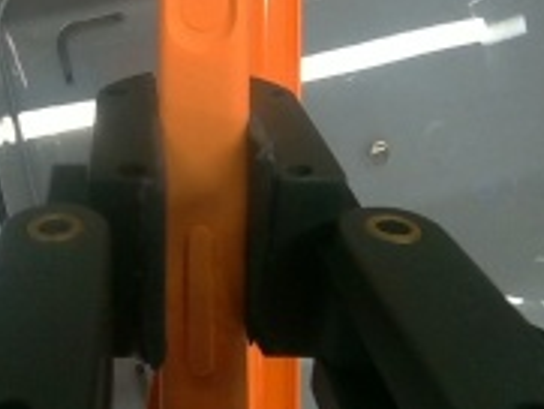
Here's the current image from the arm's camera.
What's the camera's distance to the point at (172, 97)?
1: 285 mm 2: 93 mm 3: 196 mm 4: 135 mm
2
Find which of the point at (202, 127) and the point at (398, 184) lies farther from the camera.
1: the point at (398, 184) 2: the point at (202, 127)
1
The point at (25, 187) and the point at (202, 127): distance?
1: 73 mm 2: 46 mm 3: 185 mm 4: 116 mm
4
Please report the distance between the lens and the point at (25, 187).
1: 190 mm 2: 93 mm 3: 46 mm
1
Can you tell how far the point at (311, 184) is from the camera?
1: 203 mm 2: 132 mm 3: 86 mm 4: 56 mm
3
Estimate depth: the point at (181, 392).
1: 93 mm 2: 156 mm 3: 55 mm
1
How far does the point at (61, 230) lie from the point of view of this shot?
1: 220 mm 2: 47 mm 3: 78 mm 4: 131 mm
3
